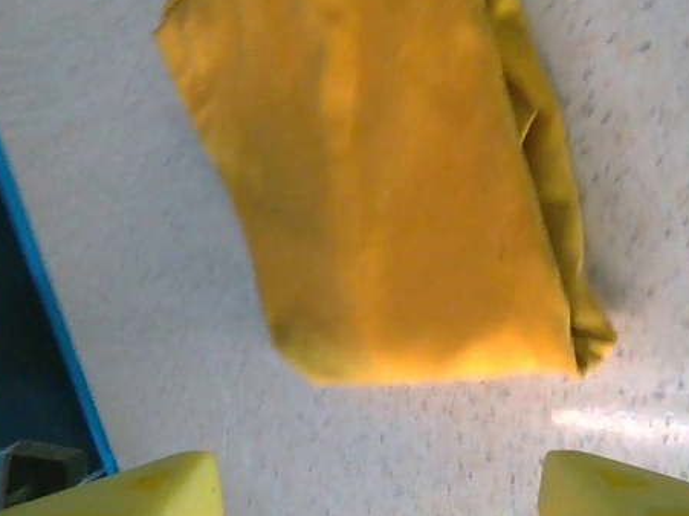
Query: Give me the depth of the spot at column 663, row 119. Answer in a sentence.
Result: The distance from the camera to the spot at column 663, row 119 comes out to 19.6 centimetres.
Query: what depth is the spot at column 92, row 496 at
Answer in a sentence.
Result: The camera sees the spot at column 92, row 496 at a depth of 7.6 centimetres.
Query: depth from camera for the t-shirt seen at column 384, row 145
Answer in a sentence.
Result: Measured from the camera, the t-shirt seen at column 384, row 145 is 23.5 centimetres away.
